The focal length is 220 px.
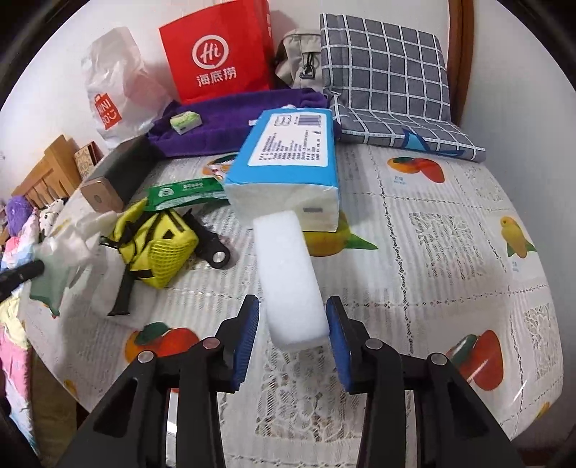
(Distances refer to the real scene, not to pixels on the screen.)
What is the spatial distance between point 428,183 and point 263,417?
289 millimetres

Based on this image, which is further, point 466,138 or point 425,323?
point 466,138

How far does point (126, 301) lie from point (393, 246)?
0.248m

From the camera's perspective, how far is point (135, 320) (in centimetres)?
15.5

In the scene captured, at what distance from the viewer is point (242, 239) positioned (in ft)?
0.653

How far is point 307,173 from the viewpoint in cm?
15.9

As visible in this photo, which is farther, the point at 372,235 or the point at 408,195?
the point at 408,195

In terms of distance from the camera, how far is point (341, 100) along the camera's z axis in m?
0.335

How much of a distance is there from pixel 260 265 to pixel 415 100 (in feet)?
1.423

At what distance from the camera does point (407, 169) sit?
0.245 meters

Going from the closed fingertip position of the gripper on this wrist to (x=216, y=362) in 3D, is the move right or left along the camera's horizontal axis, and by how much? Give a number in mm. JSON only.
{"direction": "left", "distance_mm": 29}

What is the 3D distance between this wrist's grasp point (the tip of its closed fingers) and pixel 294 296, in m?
0.024

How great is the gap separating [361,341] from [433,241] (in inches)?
5.97

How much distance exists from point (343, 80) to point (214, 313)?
406mm

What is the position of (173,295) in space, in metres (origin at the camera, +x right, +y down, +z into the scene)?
(-0.103, 0.043, 0.169)

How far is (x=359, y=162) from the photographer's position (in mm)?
256

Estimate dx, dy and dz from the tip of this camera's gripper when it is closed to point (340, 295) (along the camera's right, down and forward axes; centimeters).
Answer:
(3.4, 0.1, 3.0)

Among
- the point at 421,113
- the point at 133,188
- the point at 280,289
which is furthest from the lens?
the point at 421,113

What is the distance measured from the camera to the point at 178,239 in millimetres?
172

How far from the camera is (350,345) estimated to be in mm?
76

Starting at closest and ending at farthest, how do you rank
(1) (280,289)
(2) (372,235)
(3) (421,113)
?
(1) (280,289)
(2) (372,235)
(3) (421,113)

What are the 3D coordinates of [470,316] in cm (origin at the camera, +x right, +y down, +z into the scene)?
(14.5, 5.8, 13.2)

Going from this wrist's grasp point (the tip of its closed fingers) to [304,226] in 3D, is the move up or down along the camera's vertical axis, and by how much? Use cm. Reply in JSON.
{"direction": "up", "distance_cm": 5.3}

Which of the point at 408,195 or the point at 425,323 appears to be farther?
the point at 408,195

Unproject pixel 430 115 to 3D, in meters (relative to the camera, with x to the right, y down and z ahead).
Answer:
(0.275, -0.260, 0.326)

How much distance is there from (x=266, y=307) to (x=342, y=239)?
0.105 meters

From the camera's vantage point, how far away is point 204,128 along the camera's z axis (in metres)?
0.371
